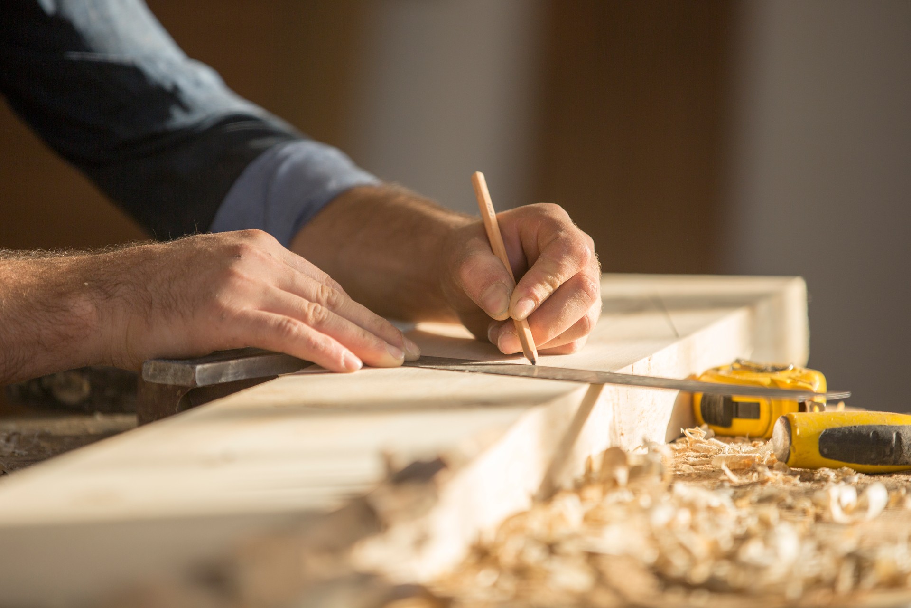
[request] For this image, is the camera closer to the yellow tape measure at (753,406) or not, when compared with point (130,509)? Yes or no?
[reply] no
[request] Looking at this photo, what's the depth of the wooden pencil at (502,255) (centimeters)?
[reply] 65.5 cm
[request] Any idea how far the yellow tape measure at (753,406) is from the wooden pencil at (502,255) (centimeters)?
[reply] 15.4 cm
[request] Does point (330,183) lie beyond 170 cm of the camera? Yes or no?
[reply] no
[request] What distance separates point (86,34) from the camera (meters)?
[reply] 0.858 m
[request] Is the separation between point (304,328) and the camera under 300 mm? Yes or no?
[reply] no
